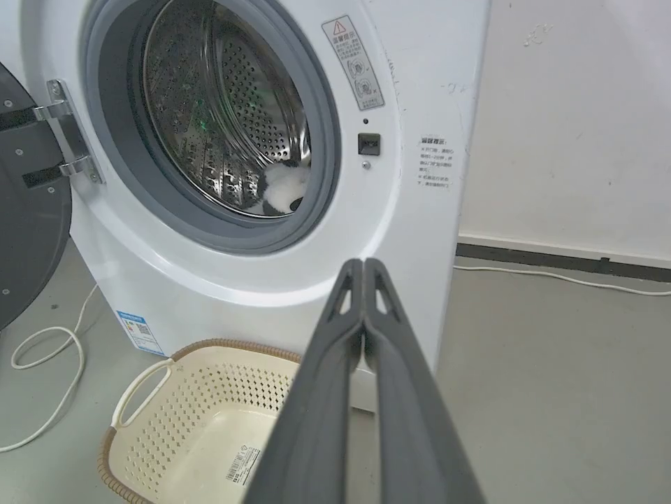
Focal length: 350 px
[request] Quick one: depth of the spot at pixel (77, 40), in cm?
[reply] 39.4
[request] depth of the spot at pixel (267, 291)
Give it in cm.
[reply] 51.3
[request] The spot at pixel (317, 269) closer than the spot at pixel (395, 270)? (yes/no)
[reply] no
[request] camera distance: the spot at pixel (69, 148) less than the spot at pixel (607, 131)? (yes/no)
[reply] yes
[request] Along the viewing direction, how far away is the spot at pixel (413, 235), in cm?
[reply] 35.9
